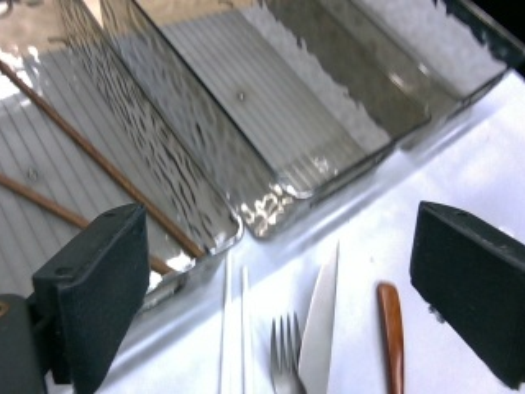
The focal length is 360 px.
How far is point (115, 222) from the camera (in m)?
0.086
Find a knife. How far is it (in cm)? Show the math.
Location: (317, 343)
Opposite edges: (307, 318), (333, 321)
Size in the image = √((333 − 307)² + (321 − 318)²) = 26 px
Actual size ≈ 1.8 cm
Depth = focal length × actual size ÷ size in the image = 360 × 1.8 ÷ 26 = 24.9 cm
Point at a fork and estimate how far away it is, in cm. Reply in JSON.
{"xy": [284, 352], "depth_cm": 23.3}
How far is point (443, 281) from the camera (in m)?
0.085
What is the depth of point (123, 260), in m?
0.081
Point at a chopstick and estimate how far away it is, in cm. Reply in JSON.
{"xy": [191, 247], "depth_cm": 25.0}
